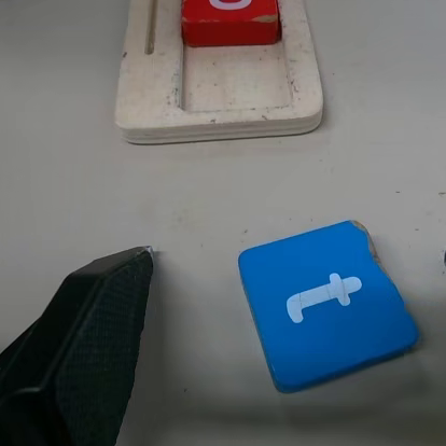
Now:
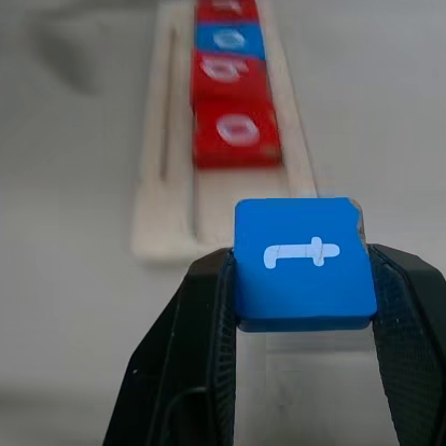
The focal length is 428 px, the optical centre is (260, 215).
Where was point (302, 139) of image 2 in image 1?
[303, 11]
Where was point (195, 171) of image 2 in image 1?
[184, 43]
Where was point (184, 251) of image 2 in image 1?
[171, 123]
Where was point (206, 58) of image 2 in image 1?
out of view
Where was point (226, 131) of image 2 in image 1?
out of view
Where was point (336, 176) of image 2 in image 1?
[341, 50]
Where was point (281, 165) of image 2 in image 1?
[280, 40]
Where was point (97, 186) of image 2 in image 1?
[77, 62]
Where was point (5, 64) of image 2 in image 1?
out of view
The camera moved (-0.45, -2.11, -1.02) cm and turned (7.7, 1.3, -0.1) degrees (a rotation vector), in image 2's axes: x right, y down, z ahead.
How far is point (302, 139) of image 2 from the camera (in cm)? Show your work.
In image 1: (303, 11)
Lens distortion: small
Without the rotation = (303, 11) rotated by (-7.7, -1.3, 0.1) degrees = (292, 78)
Disparity in y = 78 - 139 = -61 px
Pixels from centre = 78 - 215 = -137 px
Depth = (focal length · move down - pixels from centre · move ahead) / disparity = (428 · (-2.11) - (-137) · (-1.02)) / (-61) = (-903.08 - 139.74) / (-61) = -1042.82 / (-61) = 17.1 cm
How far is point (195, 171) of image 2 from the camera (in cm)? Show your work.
In image 1: (184, 43)
Lens distortion: small
Without the rotation = (184, 43) rotated by (-7.7, -1.3, 0.1) degrees = (178, 106)
Disparity in y = 106 - 171 = -65 px
Pixels from centre = 106 - 215 = -109 px
Depth = (focal length · move down - pixels from centre · move ahead) / disparity = (428 · (-2.11) - (-109) · (-1.02)) / (-65) = (-903.08 - 111.18) / (-65) = -1014.26 / (-65) = 15.6 cm
